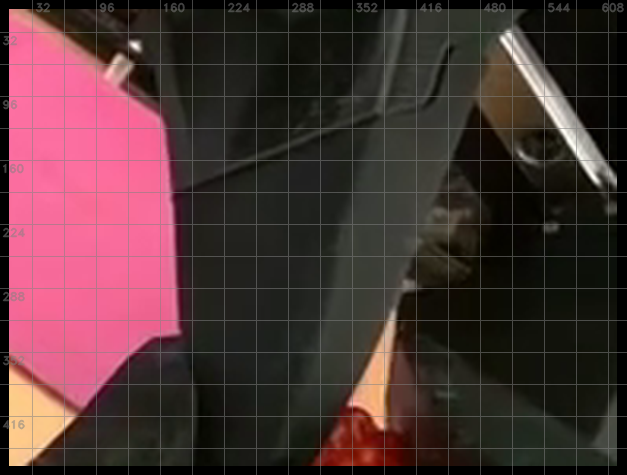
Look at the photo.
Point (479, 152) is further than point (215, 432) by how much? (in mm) ~59 mm
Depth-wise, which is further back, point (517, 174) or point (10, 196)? Point (10, 196)
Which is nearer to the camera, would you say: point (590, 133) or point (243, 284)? Point (243, 284)
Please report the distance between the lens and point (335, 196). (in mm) ~107 mm
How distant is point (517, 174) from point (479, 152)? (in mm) ~7 mm
